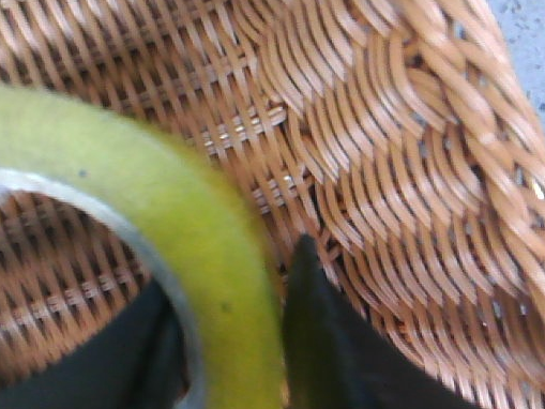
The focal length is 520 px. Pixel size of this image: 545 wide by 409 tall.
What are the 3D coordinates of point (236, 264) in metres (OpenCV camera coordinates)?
(-0.007, 0.012, 0.103)

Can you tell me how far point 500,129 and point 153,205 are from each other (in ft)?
0.234

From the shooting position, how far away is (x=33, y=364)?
0.531 ft

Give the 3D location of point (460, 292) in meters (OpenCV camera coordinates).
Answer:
(0.045, 0.021, 0.131)

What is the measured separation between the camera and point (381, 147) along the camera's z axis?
0.130 metres

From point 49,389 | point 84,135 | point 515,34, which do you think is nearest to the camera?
point 49,389

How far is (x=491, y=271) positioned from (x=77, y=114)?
3.71 inches

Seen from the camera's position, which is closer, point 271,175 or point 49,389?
point 49,389

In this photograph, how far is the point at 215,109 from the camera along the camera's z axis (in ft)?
0.529

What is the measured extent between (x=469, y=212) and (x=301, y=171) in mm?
52

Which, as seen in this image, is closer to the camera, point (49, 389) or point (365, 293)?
point (49, 389)

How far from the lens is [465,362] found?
0.455 feet

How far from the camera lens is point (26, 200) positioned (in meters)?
0.159

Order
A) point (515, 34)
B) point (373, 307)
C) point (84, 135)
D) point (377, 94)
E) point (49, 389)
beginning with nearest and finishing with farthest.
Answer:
point (49, 389) → point (84, 135) → point (377, 94) → point (373, 307) → point (515, 34)

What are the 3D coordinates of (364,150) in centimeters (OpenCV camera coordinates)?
(2.3, -1.4, 13.5)

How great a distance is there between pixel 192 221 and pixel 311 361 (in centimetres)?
3.5

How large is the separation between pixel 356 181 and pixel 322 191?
14 millimetres

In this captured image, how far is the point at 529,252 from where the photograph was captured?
0.364ft

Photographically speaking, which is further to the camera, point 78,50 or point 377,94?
point 78,50

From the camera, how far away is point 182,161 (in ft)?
0.336

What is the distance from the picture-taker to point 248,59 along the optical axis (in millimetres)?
158

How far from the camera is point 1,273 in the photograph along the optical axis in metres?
0.160

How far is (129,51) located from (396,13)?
85 mm
